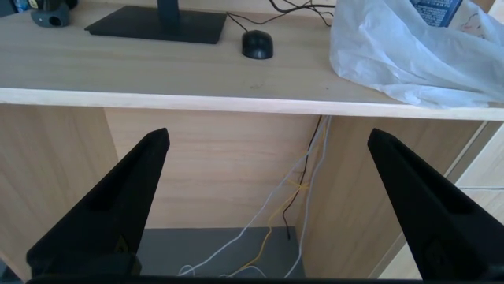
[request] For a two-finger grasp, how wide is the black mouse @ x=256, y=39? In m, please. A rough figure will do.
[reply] 0.05
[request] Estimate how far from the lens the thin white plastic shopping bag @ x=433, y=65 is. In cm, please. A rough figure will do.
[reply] 30
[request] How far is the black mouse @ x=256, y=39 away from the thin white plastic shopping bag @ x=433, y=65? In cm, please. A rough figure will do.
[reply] 24
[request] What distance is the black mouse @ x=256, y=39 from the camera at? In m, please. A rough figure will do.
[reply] 0.40
